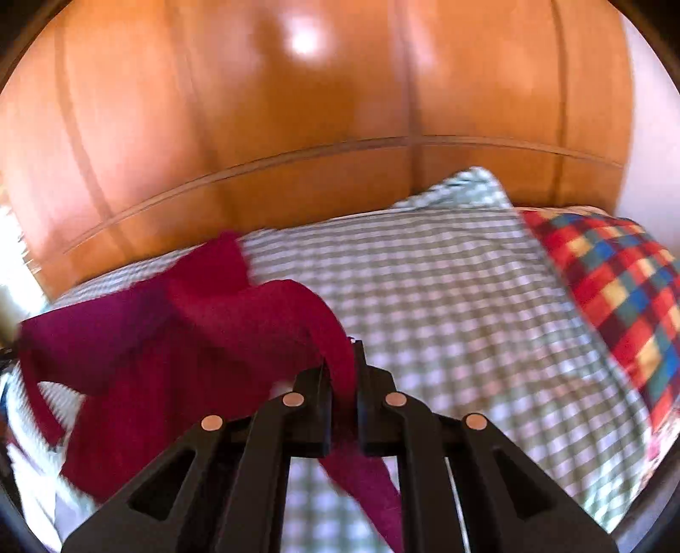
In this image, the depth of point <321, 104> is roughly 38.0 cm.
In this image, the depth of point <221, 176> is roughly 46.1 cm.
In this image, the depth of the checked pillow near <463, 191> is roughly 47.1 cm.
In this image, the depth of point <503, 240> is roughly 38.3 cm.
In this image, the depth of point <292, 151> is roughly 43.9 cm.
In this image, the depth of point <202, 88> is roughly 33.1 cm.
